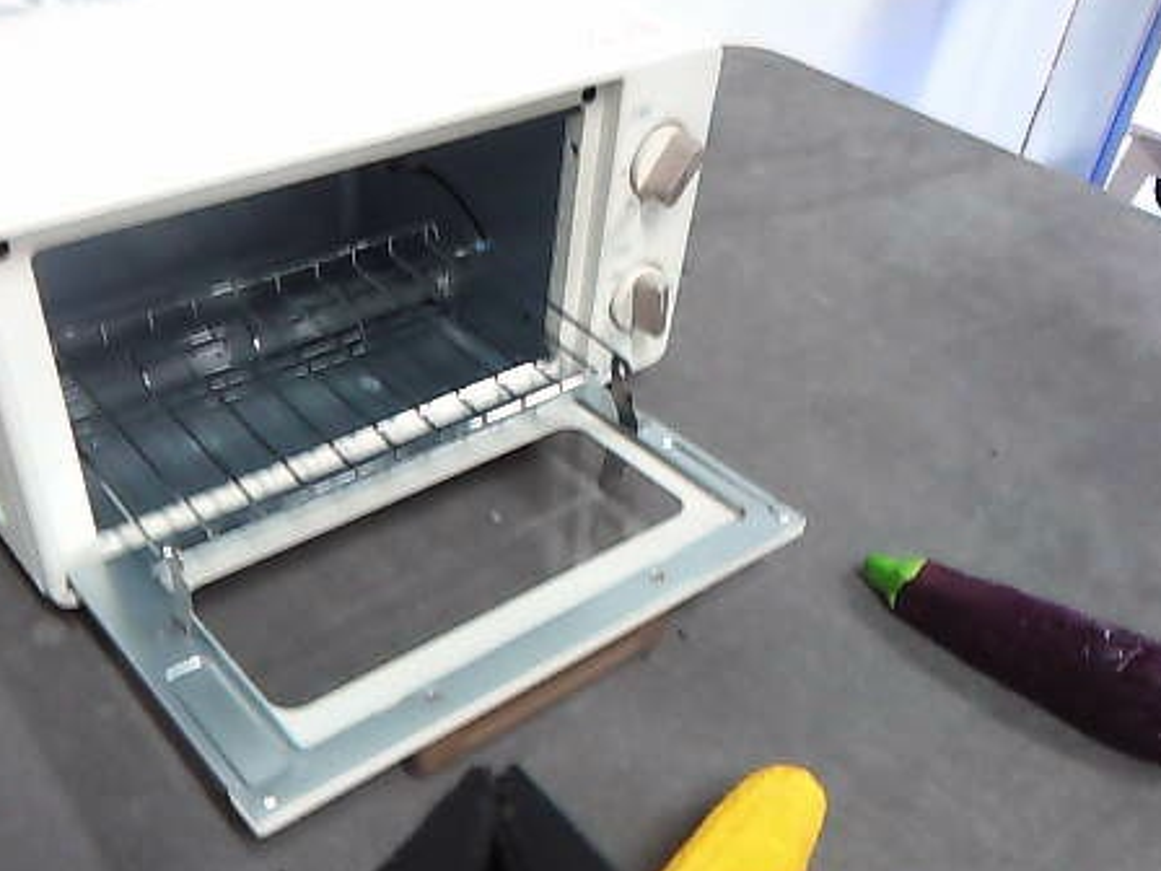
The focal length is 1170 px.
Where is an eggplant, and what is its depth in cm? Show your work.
Location: (1066, 662)
Opposite edges: (1028, 698), (1072, 610)
Size in pixels = √((1072 - 1028)² + (698 - 610)²) = 98 px
True size ≈ 4.3 cm
Distance from the camera = focal length · true size / size in pixels = 1170 · 4.3 / 98 = 51.3 cm
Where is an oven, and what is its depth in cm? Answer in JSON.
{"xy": [239, 79], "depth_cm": 47.9}
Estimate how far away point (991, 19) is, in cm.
141.5
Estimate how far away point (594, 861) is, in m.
0.10
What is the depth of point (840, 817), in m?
0.48
